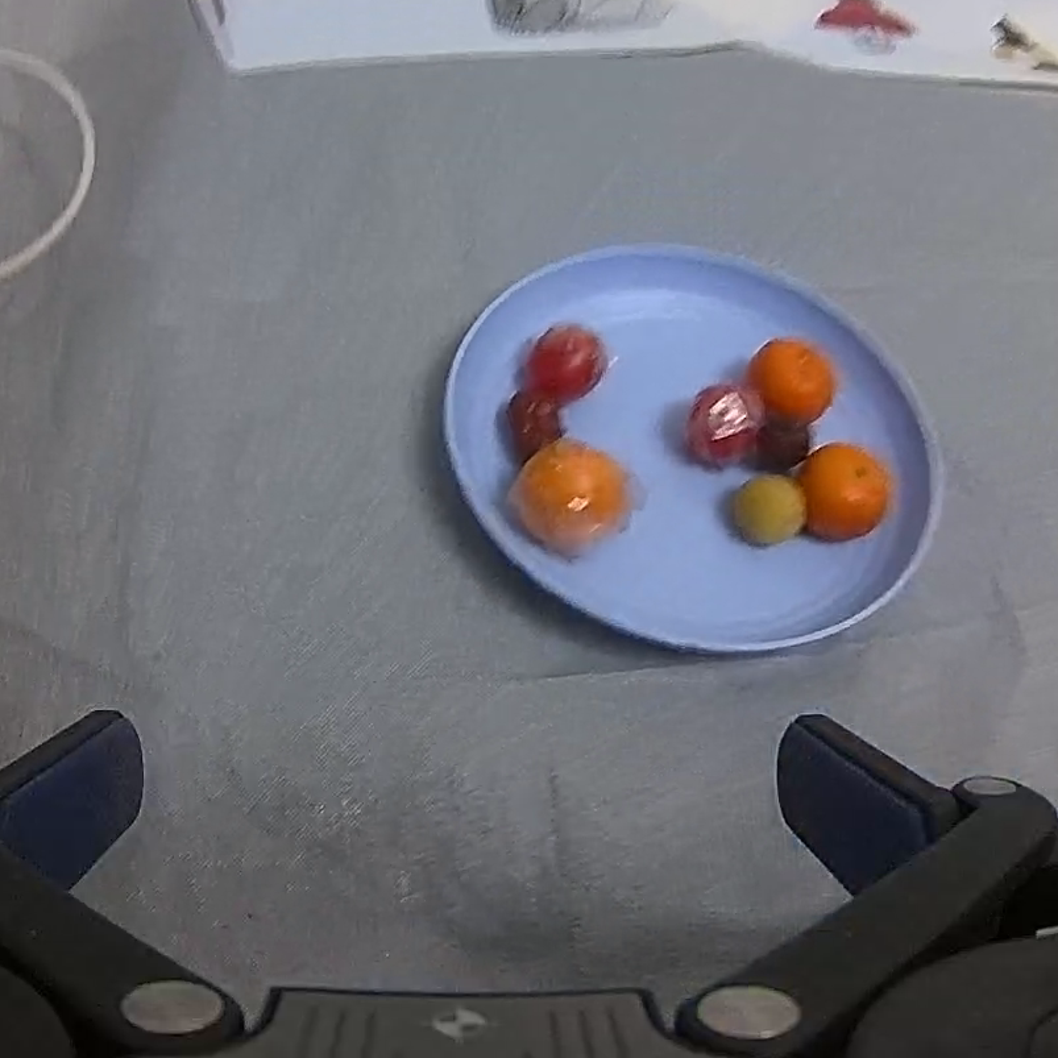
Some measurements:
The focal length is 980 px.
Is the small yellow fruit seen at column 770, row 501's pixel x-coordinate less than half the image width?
no
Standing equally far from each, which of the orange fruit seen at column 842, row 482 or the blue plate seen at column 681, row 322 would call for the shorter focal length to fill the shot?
the blue plate
